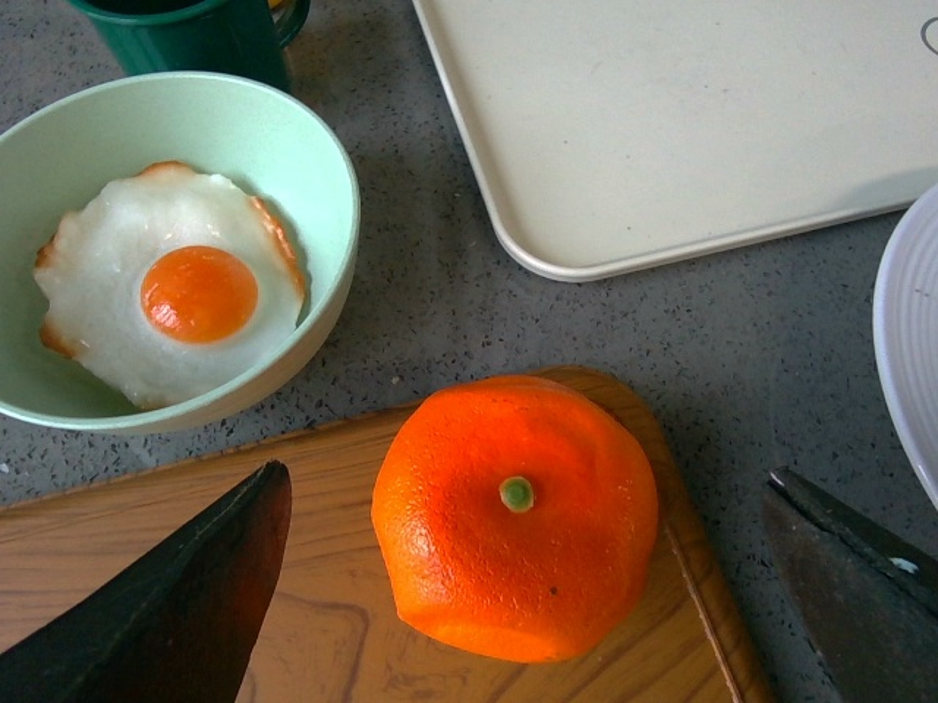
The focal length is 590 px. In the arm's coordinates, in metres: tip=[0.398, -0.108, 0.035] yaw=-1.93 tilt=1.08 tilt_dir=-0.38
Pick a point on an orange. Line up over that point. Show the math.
Orange: at (513, 513)
Where the gripper would land: (501, 533)
Offset right in the image ≈ 0.003 m
Offset up in the image ≈ 0.004 m
Image right, in the arm's axes = (cos(yaw), sin(yaw)) = (cos(-1.93), sin(-1.93)) = (-0.352, -0.936)
Image up, in the arm's axes = (-sin(yaw), cos(yaw)) = (0.936, -0.352)
Move = offset right · image right + offset up · image up = 0.003 · (-0.352, -0.936) + 0.004 · (0.936, -0.352) = (0.003, -0.004) m
Target = tip + move = (0.398, -0.108) + (0.003, -0.004) = (0.401, -0.112) m
Distance to move = √(0.003² + (-0.004)²) = 0.005 m
Lined up to begin with (within 0.02 m)? 0.005 < 0.02, so yes
